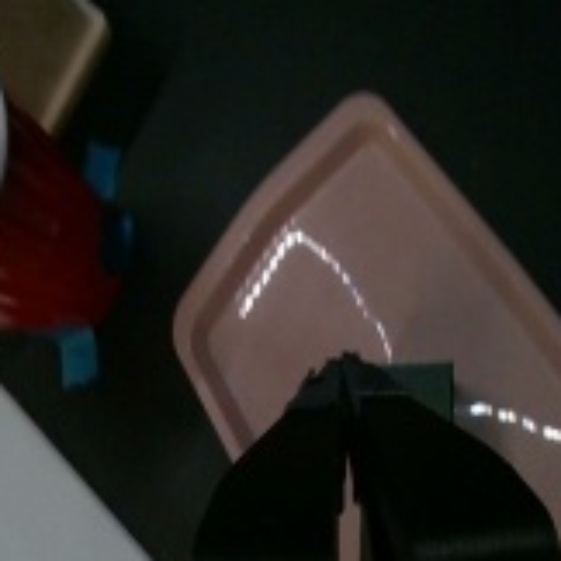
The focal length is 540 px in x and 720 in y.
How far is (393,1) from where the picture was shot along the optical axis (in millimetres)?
312

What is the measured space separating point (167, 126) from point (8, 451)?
0.177 m

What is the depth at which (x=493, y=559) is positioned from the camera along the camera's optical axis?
0.068 metres

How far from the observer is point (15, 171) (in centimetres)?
22.5

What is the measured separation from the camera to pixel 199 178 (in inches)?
13.02

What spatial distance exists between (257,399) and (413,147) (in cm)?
12.6

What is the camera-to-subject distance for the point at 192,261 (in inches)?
12.58

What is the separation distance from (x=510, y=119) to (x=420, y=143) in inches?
1.81

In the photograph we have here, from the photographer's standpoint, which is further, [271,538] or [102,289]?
[102,289]

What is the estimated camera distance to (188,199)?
33.0 cm

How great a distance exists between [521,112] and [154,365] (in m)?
0.223

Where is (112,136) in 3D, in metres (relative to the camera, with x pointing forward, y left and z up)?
(0.360, 0.108, 0.069)

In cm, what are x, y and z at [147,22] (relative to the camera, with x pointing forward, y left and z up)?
(37.4, 8.8, 12.8)

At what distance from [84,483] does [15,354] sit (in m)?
0.084

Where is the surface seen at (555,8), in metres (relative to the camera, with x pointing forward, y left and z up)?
(0.277, -0.144, 0.106)

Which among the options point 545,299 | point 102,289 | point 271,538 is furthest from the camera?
point 102,289

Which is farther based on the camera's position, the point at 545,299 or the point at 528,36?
the point at 528,36

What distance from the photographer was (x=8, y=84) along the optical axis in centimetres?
31.8

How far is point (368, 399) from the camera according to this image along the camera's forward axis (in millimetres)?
110

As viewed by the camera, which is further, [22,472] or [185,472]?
[22,472]

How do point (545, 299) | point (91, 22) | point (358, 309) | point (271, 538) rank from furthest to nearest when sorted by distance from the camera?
point (91, 22) > point (358, 309) > point (545, 299) > point (271, 538)

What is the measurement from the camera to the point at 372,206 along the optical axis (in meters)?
0.288

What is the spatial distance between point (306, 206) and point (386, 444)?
21.5cm
